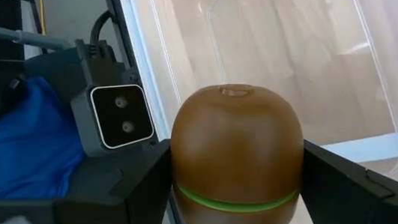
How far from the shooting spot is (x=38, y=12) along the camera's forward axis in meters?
1.860

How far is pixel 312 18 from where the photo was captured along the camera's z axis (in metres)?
0.128

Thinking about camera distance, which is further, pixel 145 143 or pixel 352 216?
pixel 145 143

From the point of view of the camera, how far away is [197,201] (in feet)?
0.289

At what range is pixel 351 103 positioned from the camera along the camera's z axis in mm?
123

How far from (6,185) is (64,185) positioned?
113mm

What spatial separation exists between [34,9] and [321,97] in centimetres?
232.3

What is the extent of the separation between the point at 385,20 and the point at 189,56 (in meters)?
0.114

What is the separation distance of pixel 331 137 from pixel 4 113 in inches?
25.02

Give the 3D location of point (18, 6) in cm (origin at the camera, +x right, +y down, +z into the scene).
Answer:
(-140.9, -82.6, 194.3)

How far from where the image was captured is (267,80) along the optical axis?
146 mm

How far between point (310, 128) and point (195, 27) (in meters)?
0.100

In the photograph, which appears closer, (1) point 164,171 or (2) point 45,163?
(1) point 164,171

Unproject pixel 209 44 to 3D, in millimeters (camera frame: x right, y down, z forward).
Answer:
(8, -46, 163)

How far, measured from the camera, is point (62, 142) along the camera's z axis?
23.73 inches

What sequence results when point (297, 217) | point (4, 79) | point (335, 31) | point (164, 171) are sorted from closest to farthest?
point (164, 171), point (335, 31), point (297, 217), point (4, 79)

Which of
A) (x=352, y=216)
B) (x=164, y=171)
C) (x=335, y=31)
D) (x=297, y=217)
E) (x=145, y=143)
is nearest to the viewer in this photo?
(x=352, y=216)

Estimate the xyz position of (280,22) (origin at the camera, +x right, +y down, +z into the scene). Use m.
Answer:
(0.047, -0.051, 0.138)

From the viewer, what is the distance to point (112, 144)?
0.157m

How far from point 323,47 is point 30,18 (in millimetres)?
2388

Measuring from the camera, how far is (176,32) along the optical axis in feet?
0.575

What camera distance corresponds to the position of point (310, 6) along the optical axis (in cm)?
12.8

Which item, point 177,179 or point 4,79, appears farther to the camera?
point 4,79
